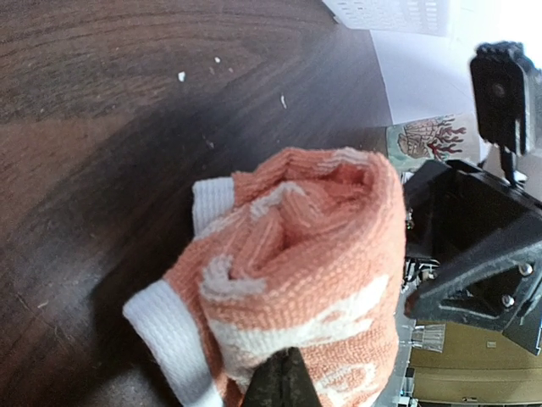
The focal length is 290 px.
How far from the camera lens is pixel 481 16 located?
338 mm

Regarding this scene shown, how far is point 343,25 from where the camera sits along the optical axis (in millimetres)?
258

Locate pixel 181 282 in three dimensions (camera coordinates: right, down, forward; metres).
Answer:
(-0.024, 0.017, 0.066)

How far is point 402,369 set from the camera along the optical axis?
579 millimetres

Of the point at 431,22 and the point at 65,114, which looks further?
the point at 431,22

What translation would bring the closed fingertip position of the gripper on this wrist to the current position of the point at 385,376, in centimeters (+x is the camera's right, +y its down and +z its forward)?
(4.1, 1.2, 0.1)

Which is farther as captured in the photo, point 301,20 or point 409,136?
point 409,136

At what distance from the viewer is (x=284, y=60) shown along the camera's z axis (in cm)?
14.2

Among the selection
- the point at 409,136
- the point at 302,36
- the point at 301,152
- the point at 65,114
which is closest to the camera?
the point at 65,114

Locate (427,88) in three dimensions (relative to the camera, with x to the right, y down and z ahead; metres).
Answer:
(0.284, -0.235, 0.459)

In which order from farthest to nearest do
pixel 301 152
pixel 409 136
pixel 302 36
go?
pixel 409 136 → pixel 302 36 → pixel 301 152

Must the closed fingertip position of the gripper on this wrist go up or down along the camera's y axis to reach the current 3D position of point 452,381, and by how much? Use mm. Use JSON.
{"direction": "down", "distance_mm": 1464}

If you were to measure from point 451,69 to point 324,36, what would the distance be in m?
0.38

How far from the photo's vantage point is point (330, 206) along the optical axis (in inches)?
2.99

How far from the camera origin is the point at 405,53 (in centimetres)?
44.0

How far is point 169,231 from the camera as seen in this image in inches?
3.13

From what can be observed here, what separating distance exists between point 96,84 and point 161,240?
0.05 meters

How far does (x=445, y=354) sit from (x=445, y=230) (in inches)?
102.97

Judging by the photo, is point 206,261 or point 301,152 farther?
point 301,152

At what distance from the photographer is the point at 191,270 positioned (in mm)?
68

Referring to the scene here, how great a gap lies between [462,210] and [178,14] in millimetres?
177

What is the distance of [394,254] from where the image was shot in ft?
0.23

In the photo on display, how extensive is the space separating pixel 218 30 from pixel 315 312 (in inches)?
4.23

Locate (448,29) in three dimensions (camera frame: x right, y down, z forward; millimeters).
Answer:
(144, -154, 177)

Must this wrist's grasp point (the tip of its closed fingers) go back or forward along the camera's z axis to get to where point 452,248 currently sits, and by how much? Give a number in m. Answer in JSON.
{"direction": "forward", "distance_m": 0.070}

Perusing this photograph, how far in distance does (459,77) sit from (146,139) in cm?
56.4

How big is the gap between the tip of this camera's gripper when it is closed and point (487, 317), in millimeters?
105
